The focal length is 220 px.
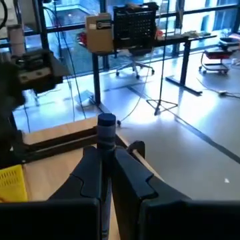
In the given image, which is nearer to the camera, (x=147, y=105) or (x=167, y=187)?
(x=167, y=187)

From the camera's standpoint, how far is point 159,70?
13.239ft

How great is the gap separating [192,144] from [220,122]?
57.6 cm

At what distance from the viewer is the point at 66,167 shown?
0.660 meters

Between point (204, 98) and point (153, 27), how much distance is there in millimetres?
1306

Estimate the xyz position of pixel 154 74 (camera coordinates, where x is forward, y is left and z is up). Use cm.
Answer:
(394.4, -58.9, 80.7)

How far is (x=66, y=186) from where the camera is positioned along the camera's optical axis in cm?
6.5

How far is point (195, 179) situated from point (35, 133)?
1.446m

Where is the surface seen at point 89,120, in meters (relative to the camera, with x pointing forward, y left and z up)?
(0.890, 0.128, -0.001)

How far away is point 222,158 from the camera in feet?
6.781

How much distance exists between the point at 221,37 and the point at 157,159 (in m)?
3.418

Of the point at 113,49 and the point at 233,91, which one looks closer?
the point at 113,49

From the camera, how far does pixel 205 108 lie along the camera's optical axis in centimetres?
287.7

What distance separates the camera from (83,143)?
29.85 inches

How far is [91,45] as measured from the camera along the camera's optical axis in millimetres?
2308

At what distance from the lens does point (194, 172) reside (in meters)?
1.907

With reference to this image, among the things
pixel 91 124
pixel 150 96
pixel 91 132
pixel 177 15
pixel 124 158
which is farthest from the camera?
pixel 177 15

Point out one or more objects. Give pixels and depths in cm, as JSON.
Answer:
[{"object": "blue crayon", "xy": [105, 134], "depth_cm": 9.8}]
